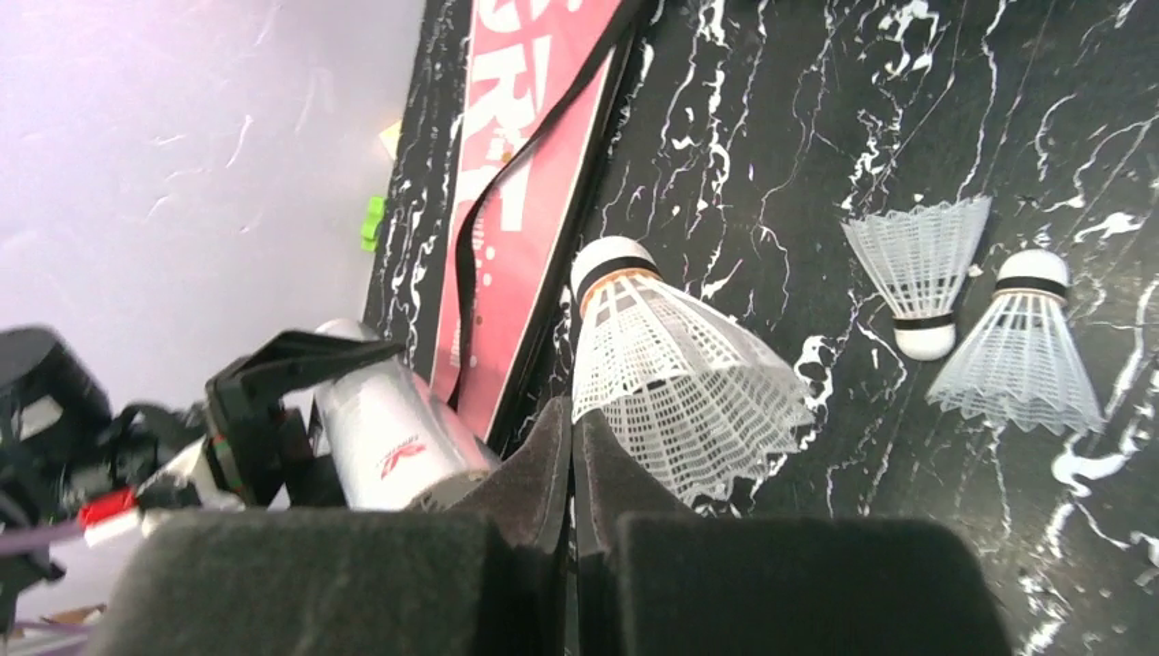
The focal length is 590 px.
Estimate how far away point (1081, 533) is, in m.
0.262
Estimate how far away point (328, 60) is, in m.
0.664
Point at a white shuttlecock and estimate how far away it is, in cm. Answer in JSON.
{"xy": [1012, 379], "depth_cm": 23.9}
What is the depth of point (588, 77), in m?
0.461
